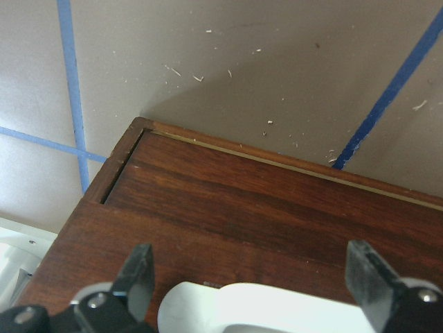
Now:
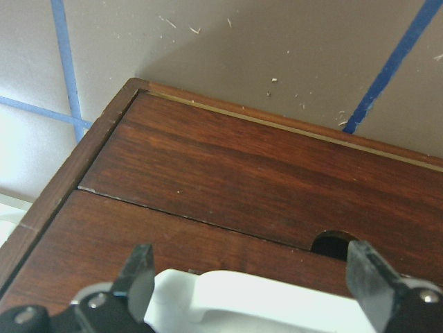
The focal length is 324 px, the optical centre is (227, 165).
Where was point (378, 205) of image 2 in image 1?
[365, 238]
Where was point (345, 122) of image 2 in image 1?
[335, 159]
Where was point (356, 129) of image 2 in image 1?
[345, 165]
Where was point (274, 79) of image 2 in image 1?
[270, 121]
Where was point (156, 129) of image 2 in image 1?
[161, 168]
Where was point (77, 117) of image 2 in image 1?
[81, 149]
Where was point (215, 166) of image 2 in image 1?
[217, 204]
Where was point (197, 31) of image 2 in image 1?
[200, 79]
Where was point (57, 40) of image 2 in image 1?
[67, 82]
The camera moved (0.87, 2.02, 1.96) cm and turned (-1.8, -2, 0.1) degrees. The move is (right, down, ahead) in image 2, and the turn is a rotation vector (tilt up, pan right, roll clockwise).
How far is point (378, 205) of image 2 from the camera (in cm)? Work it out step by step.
In image 1: (365, 238)
Lens distortion: small
Without the rotation = (365, 238) rotated by (1.8, 2, -0.1) degrees = (378, 228)
Disparity in y = 228 - 205 = 23 px
Pixels from centre = 228 - 165 = 63 px
Depth = (focal length × move down - pixels from centre × move ahead) / disparity = (324 × 2.02 - 63 × 1.96) / 23 = (654.48 - 123.48) / 23 = 531 / 23 = 23.1 cm
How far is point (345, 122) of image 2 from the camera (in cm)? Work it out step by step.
In image 1: (335, 159)
Lens distortion: small
Without the rotation = (335, 159) rotated by (1.8, 2, -0.1) degrees = (348, 148)
Disparity in y = 148 - 122 = 26 px
Pixels from centre = 148 - 165 = -17 px
Depth = (focal length × move down - pixels from centre × move ahead) / disparity = (324 × 2.02 - (-17) × 1.96) / 26 = (654.48 - (-33.32)) / 26 = 687.8 / 26 = 26.5 cm
